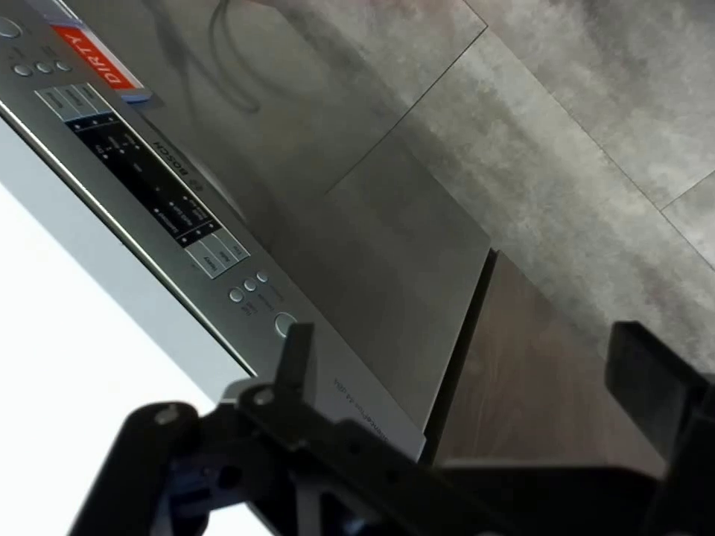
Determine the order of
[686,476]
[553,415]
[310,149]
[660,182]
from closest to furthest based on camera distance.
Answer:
[686,476]
[553,415]
[660,182]
[310,149]

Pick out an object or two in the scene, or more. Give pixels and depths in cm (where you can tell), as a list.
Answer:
- bottom small button (262, 276): 41.6 cm
- larger round button (283, 324)

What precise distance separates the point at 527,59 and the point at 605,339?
581 mm

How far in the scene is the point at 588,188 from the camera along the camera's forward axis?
104.5cm

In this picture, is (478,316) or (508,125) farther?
(508,125)

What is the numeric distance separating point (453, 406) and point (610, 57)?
73.9 centimetres

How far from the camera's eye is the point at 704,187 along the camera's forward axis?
0.982 m

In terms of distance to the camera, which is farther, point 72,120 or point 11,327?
point 72,120

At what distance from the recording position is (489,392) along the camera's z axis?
625 mm

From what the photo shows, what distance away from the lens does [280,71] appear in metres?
1.116

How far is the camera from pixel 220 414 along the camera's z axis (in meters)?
0.118

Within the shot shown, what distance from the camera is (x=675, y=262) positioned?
1038 mm

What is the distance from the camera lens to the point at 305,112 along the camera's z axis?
1.128 metres

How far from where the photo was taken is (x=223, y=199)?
441 mm

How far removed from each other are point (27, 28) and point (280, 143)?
71.6 cm

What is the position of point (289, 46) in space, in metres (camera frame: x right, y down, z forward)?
(-0.140, -0.454, 1.124)

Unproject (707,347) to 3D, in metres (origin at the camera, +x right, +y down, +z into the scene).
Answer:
(0.688, 0.156, 1.070)

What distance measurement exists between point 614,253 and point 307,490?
3.619 ft
